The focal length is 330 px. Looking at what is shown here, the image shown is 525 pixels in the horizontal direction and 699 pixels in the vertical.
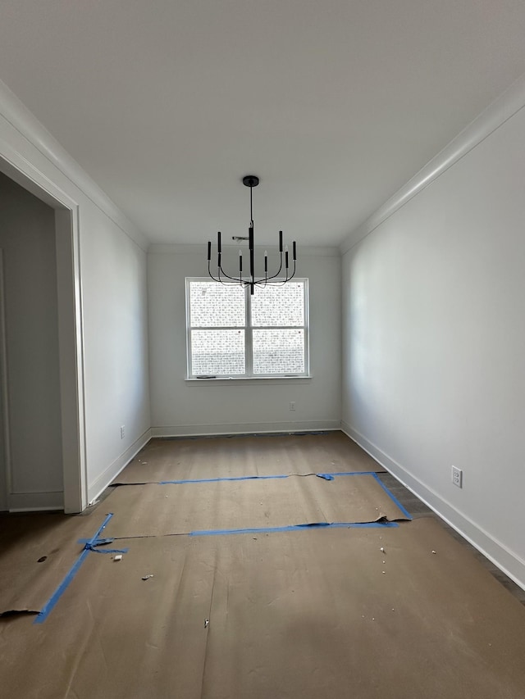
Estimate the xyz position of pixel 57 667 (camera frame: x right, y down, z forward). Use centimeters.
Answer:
(-82, 128, 134)

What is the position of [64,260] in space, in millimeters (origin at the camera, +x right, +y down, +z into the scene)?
(-1453, -656, 2447)

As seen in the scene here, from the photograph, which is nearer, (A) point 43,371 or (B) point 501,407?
(B) point 501,407

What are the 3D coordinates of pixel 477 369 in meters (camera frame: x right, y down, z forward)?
(1.34, 0.12, 2.07)

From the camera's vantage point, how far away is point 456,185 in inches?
88.2

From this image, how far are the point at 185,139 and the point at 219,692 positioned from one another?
2.77 m

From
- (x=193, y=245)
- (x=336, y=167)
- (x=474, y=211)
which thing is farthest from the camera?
(x=193, y=245)

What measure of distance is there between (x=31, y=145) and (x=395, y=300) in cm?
295

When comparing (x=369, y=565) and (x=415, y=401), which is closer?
(x=369, y=565)

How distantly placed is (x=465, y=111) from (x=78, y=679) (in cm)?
328

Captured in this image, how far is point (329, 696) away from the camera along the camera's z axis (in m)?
1.22

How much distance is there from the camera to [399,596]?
1.69 m

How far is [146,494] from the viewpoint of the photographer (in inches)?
112

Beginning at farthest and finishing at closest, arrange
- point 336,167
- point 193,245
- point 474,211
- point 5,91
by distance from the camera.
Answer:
point 193,245, point 336,167, point 474,211, point 5,91

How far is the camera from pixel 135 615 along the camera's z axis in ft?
5.21

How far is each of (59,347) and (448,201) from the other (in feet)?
9.82

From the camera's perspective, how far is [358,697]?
121cm

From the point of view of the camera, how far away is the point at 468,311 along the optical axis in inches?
84.3

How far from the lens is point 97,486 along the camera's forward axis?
2803 millimetres

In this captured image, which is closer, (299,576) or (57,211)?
(299,576)

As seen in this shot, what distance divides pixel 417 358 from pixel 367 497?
47.8 inches

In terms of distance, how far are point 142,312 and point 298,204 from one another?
7.65ft

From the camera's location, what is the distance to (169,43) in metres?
1.44
